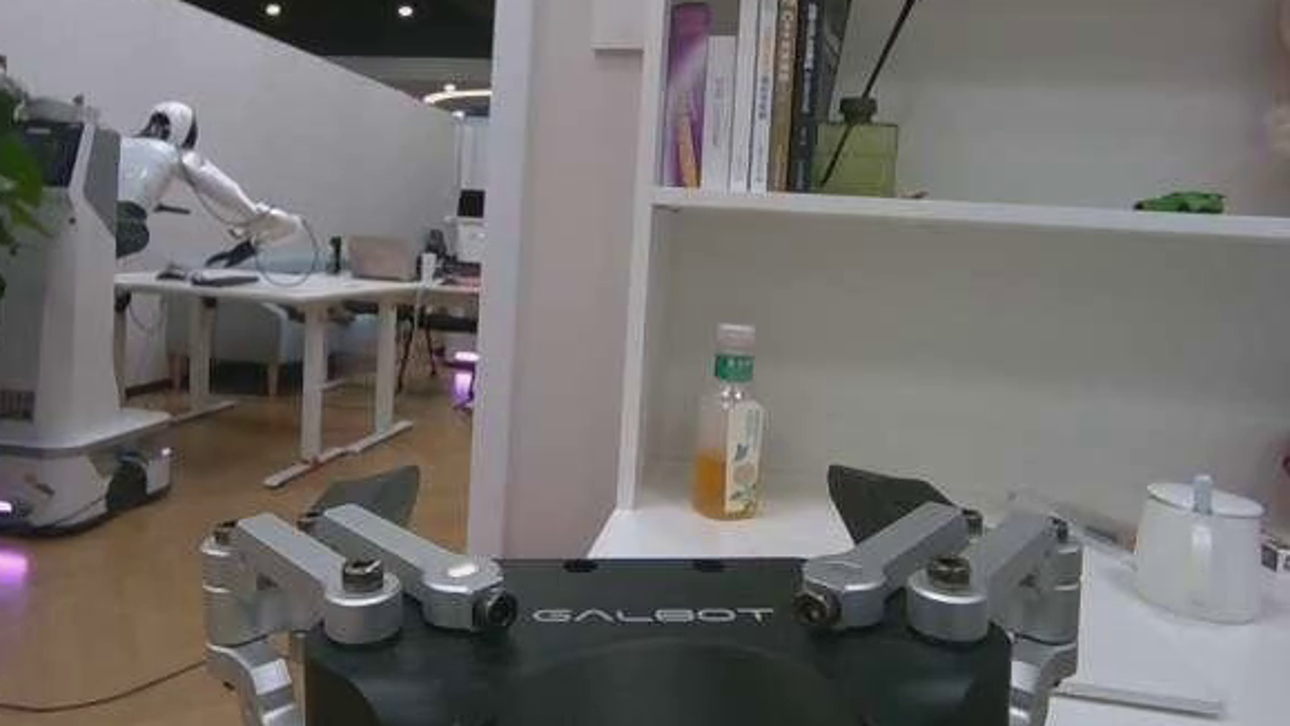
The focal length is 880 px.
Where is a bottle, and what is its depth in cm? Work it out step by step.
Location: (734, 419)
Opposite edges: (724, 518), (738, 325)
Apparent size = sqrt((738 - 724)^2 + (518 - 325)^2) = 194 px
True size: about 20.1 cm
Distance from the camera = focal length * true size / apparent size = 880 * 20.1 / 194 = 91.2 cm
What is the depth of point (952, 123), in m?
1.07
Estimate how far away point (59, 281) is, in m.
2.63
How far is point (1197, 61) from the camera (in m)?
1.01
